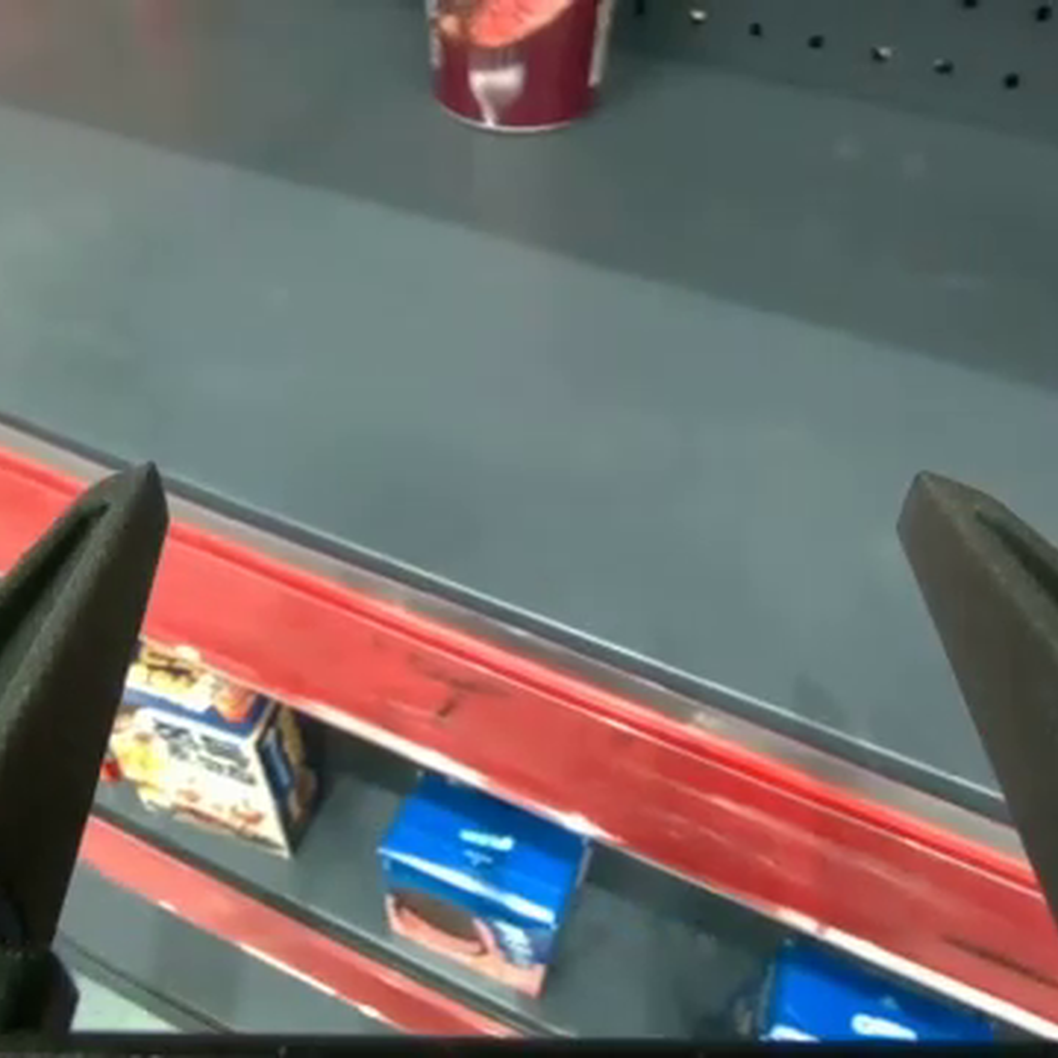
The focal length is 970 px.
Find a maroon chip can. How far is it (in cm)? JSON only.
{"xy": [518, 48], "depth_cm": 36.5}
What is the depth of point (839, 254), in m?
0.35
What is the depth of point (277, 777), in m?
0.54
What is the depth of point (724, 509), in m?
0.27
